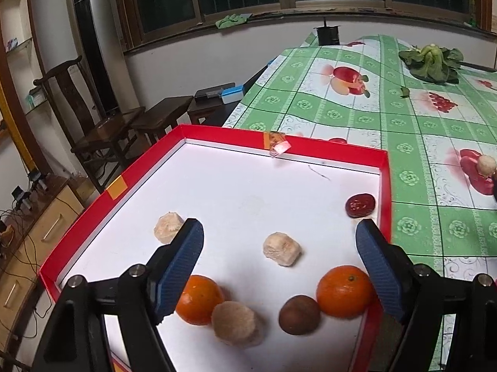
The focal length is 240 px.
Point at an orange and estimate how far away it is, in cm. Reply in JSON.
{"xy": [201, 295], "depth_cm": 11.6}
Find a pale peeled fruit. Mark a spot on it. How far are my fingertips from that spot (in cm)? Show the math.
Where the fingertips would meet: pixel (279, 220), depth: about 13.1 cm
Pale peeled fruit: pixel (281, 247), depth: about 15.3 cm
Forward = object depth - fingertip depth = 15.3 - 13.1 = 2.2 cm
Right of the fingertips: about 0.1 cm
Down from the fingertips: about 2.6 cm
Total distance = sqrt(forward^2 + right^2 + down^2) = sqrt(2.2^2 + 0.1^2 + 2.6^2) = 3.4 cm
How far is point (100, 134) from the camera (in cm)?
117.4
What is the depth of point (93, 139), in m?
1.128
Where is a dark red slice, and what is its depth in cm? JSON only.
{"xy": [359, 205], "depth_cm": 18.6}
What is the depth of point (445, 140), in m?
0.273
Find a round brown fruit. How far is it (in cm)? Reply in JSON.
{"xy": [300, 314], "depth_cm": 11.0}
